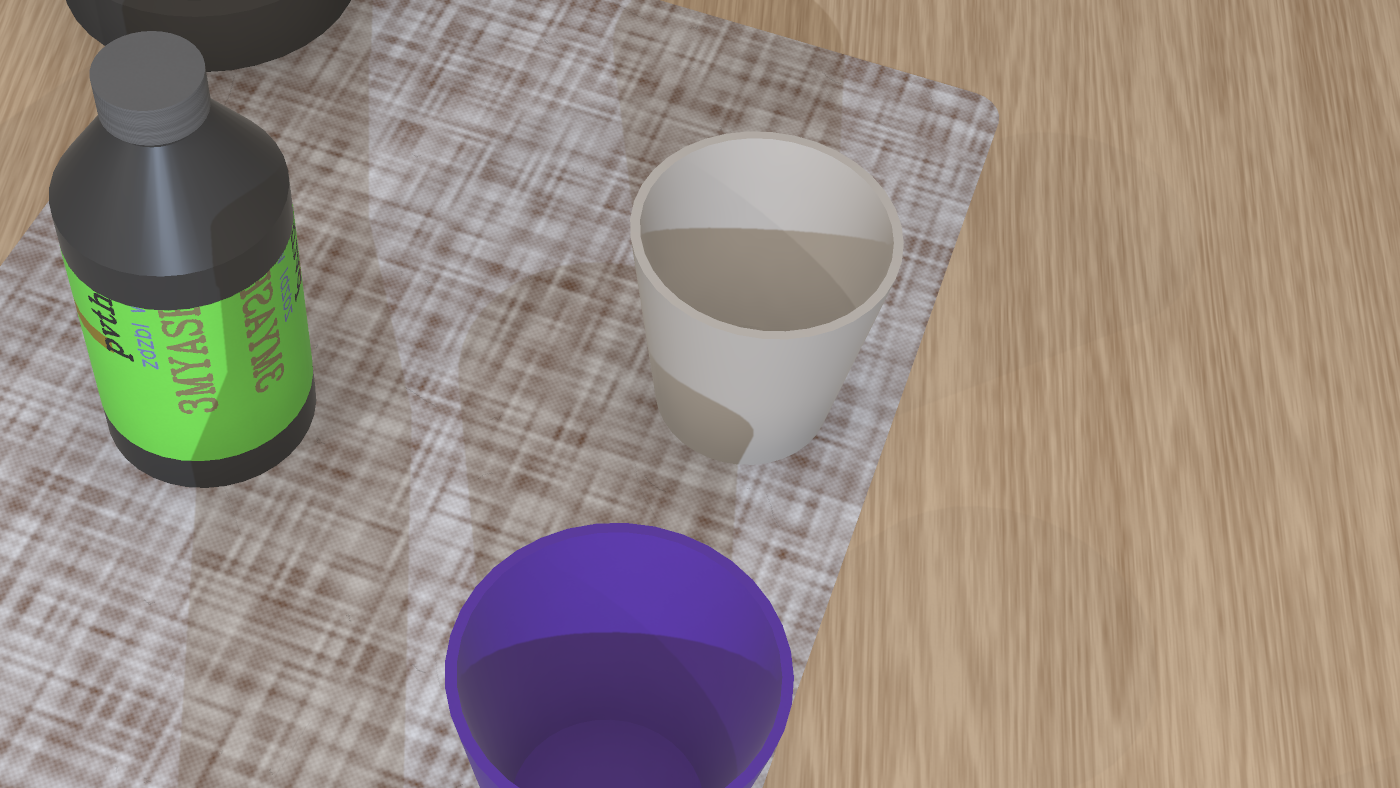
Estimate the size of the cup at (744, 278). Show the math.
Real size ~ 10.3 cm
Endpoints: (670, 428), (813, 141)
Size in the image = sqrt((813 - 670)**2 + (428 - 141)**2) = 321 px
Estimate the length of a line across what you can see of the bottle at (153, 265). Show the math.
Real size ~ 6.5 cm
Endpoints: (70, 286), (295, 230)
Size in the image = sqrt((295 - 70)**2 + (286 - 230)**2) = 232 px
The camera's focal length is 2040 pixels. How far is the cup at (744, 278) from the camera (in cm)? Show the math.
Distance = focal length * real size / size in the image = 2040 * 10.3 / 321 = 65.5 cm
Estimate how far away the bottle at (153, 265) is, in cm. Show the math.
Distance = focal length * real size / size in the image = 2040 * 6.5 / 232 = 57.2 cm
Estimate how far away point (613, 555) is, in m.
0.548
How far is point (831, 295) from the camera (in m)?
0.663
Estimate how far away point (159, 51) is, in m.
0.546
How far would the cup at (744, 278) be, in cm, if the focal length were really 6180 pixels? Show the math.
Distance = focal length * real size / size in the image = 6180 * 10.3 / 321 = 198.3 cm
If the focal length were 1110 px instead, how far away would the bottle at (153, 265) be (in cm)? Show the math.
Distance = focal length * real size / size in the image = 1110 * 6.5 / 232 = 31.1 cm
